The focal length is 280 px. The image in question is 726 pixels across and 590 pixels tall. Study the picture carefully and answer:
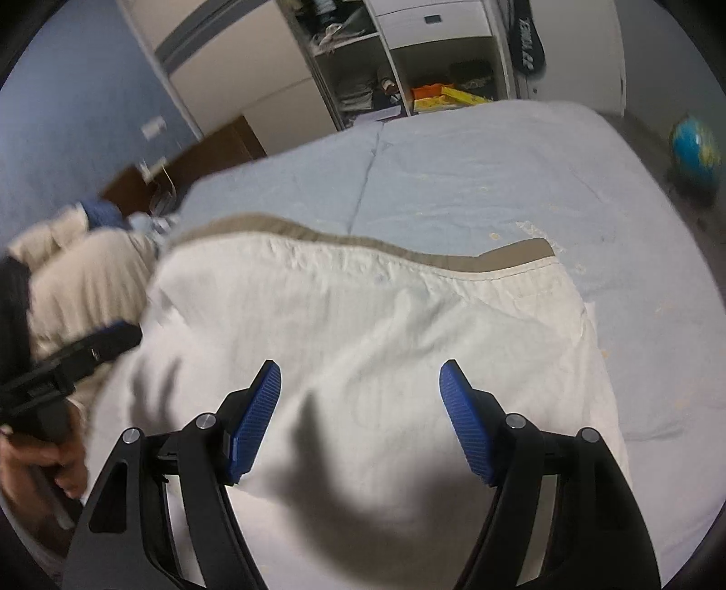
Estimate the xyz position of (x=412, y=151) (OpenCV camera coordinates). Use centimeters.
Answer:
(11.3, -31.4, 55.3)

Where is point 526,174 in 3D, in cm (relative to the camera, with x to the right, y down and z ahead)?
(28.8, -21.1, 39.5)

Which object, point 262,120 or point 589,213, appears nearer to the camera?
point 589,213

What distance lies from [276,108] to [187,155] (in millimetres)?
546

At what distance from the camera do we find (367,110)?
1403 millimetres

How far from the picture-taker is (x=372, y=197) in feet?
1.643

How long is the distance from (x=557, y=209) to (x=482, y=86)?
138.2cm

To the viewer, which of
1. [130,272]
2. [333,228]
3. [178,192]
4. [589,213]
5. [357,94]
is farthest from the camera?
[357,94]

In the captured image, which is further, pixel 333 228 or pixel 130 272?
pixel 130 272

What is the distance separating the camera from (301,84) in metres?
1.089

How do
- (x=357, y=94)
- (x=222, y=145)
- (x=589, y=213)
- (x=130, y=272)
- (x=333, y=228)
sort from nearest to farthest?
(x=589, y=213)
(x=333, y=228)
(x=130, y=272)
(x=222, y=145)
(x=357, y=94)

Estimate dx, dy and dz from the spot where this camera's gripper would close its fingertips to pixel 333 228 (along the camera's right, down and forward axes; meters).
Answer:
(-0.048, -0.155, 0.359)

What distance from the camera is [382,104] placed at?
1.364 metres

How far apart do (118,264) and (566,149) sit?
112.1 centimetres

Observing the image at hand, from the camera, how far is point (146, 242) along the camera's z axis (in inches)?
29.88

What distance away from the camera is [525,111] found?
1.691 ft

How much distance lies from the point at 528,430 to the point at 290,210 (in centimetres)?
61.4

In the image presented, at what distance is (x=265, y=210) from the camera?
651mm

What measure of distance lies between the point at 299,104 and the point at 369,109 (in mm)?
440

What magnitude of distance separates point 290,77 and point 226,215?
0.908 metres

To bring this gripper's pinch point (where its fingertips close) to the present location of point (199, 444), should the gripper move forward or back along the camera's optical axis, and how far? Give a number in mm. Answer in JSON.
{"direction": "back", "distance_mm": 71}

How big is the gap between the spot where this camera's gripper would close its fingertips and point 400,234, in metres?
0.313

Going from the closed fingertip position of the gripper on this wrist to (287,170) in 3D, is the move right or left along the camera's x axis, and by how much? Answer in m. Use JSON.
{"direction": "left", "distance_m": 0.214}

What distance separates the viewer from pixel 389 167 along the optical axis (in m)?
0.547

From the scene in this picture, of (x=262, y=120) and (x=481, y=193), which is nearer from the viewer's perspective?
(x=481, y=193)

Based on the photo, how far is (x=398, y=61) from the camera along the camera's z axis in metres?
1.018

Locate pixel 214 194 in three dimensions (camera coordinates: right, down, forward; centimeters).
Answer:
(-55.6, -38.7, 92.1)
